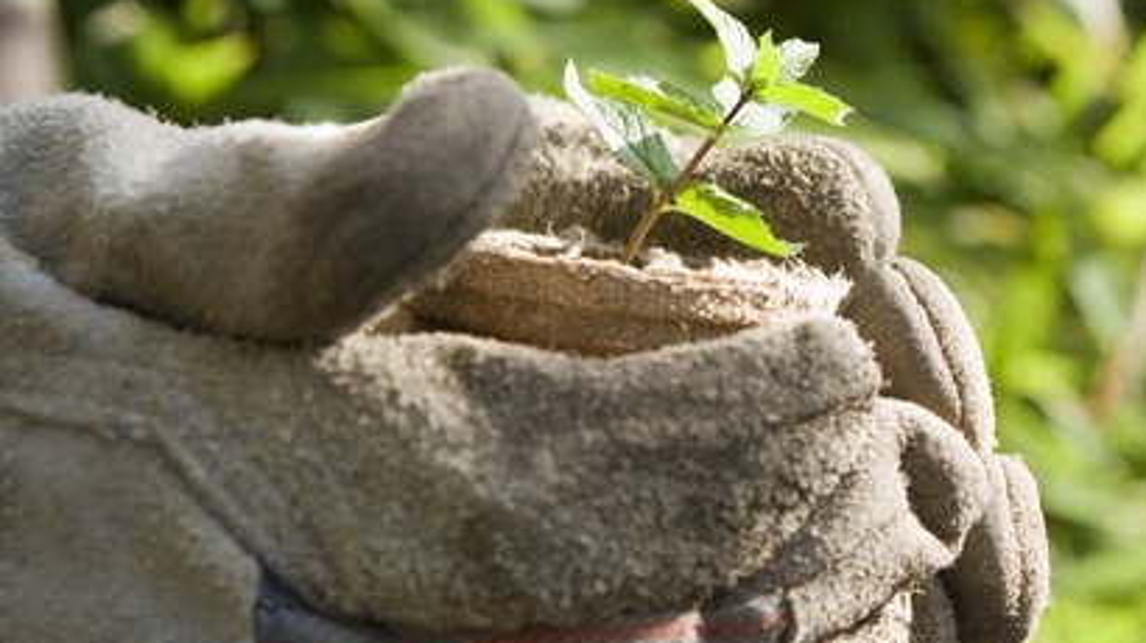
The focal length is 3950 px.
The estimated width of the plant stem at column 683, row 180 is 0.2 cm.
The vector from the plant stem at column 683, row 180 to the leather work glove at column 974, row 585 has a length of 8.2 cm.
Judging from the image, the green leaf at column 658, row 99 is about 2.3 cm long.
